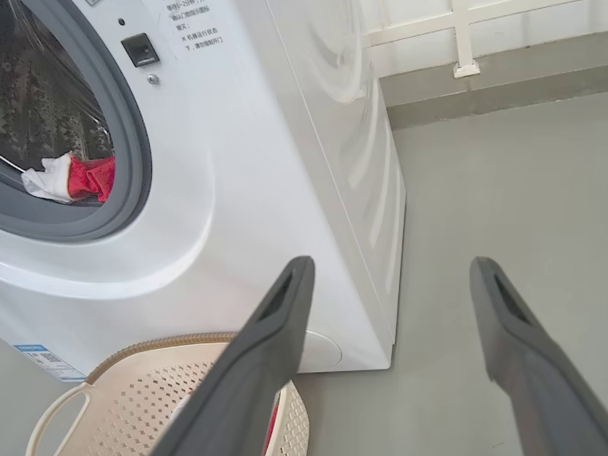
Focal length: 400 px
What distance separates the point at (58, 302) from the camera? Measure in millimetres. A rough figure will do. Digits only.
546
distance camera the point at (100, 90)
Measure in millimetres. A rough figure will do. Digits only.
336
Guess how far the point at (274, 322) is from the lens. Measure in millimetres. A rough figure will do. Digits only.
84
